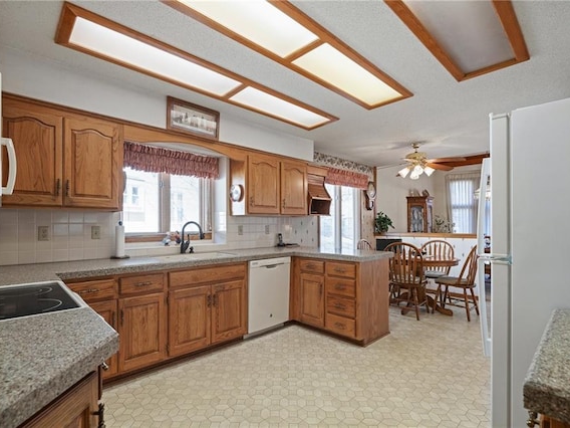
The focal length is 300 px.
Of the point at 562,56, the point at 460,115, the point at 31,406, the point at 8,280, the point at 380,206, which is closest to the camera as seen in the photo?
the point at 31,406

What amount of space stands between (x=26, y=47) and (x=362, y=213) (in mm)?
4962

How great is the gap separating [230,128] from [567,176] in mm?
2728

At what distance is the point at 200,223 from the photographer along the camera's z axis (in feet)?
11.6

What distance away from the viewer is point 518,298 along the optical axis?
1.40 m

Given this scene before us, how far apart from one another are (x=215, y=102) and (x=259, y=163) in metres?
0.89

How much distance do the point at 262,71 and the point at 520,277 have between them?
2.03m

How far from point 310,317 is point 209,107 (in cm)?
244

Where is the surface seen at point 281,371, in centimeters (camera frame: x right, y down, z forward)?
(-3, 125, 242)

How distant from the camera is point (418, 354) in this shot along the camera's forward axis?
2.77 meters

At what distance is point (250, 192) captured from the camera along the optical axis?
11.3ft

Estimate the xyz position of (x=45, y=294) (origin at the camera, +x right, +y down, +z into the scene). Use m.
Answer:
(-1.08, 0.36, 1.33)

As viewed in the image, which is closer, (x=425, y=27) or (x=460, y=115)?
(x=425, y=27)

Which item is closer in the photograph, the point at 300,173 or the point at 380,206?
the point at 300,173

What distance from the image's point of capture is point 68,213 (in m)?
2.42

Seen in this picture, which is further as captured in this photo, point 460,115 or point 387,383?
point 460,115

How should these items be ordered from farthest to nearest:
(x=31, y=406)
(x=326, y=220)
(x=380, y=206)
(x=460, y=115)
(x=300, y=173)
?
(x=380, y=206) > (x=326, y=220) > (x=300, y=173) > (x=460, y=115) > (x=31, y=406)

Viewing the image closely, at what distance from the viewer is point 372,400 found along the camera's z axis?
2.05m

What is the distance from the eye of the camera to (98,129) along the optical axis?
2343 millimetres

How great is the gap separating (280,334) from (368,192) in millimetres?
3430

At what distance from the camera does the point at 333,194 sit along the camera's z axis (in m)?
5.20

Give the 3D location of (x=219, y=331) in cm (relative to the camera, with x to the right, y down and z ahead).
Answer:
(-61, 108, 278)

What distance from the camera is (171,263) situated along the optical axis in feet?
7.97
